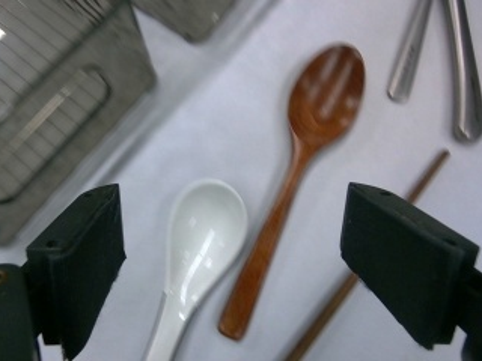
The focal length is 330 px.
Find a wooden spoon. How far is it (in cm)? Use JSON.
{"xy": [308, 151], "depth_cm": 19.0}
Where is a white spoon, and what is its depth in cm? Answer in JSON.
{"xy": [201, 248], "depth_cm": 18.0}
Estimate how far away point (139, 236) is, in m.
0.195
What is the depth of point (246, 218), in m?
0.176
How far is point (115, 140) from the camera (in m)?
0.210
